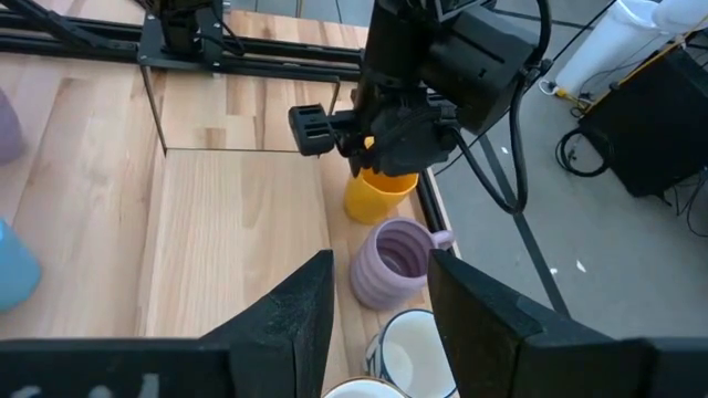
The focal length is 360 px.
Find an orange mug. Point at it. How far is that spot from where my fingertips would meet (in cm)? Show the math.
Where the fingertips would meet: at (385, 263), depth ≈ 10.9 cm
Orange mug: at (381, 198), depth ≈ 46.0 cm
Forward = object depth - fingertip depth = 46.0 - 10.9 = 35.1 cm
Right of the fingertips ≈ 2.9 cm
Down from the fingertips ≈ -2.3 cm
Straight-line distance = √(forward² + right² + down²) = √(35.1² + 2.9² + (-2.3)²) = 35.3 cm
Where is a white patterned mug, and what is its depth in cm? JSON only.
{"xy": [415, 343], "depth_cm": 39.7}
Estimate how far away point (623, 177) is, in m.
2.063
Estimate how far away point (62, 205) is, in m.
0.435
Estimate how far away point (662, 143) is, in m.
1.878
